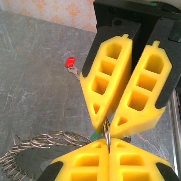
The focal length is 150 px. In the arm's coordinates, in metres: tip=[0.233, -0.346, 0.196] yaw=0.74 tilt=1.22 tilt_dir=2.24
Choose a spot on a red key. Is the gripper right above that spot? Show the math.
Red key: pixel (70, 62)
Going straight down, the gripper lands at: (109, 145)
Gap right in the picture ≈ -0.080 m
Gap up in the picture ≈ 0.307 m
Picture right, in the arm's axes = (cos(yaw), sin(yaw)) = (cos(0.74), sin(0.74)) = (0.738, 0.674)
Picture up, in the arm's axes = (-sin(yaw), cos(yaw)) = (-0.674, 0.738)
Move = gap right × picture right + gap up × picture up = -0.080 × (0.738, 0.674) + 0.307 × (-0.674, 0.738) = (-0.266, 0.173) m
Target = tip + move = (0.233, -0.346) + (-0.266, 0.173) = (-0.033, -0.173) m
Distance to move = √((-0.266)² + 0.173²) = 0.317 m
Lined up (within 0.02 m)? 0.317 ≥ 0.02, so no
